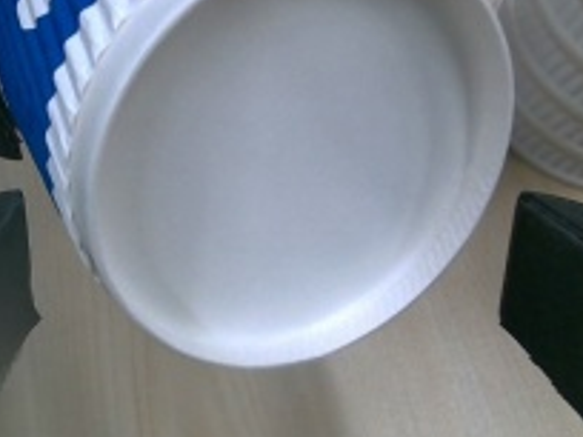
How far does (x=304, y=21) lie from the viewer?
7.4cm

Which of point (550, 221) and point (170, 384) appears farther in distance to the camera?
point (170, 384)

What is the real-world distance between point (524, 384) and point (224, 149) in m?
0.129

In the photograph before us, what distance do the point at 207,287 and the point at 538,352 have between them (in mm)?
50

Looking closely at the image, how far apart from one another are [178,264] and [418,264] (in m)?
0.037

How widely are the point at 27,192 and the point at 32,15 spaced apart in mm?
110

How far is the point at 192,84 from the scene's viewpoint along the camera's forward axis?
7.2cm

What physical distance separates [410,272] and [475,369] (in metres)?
0.089

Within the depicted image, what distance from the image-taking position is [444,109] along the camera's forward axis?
0.089m

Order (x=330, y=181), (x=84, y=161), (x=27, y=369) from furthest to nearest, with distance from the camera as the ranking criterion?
(x=27, y=369) → (x=330, y=181) → (x=84, y=161)

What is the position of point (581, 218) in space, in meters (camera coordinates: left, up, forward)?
(-0.040, 0.000, 0.093)

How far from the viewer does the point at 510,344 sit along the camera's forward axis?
0.585 feet

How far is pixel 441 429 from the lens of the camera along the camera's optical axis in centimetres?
17.0

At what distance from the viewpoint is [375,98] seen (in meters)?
0.085

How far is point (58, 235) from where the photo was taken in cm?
17.8

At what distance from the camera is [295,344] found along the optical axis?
9.3 cm

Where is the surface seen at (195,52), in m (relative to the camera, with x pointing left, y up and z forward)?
(0.011, 0.019, 0.069)

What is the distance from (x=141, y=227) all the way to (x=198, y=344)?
1.9 centimetres

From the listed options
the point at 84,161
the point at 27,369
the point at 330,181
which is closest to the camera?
the point at 84,161

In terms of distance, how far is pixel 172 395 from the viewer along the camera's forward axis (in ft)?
0.546

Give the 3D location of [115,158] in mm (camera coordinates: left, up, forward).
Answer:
(20, 7, 70)

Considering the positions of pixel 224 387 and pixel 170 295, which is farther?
pixel 224 387
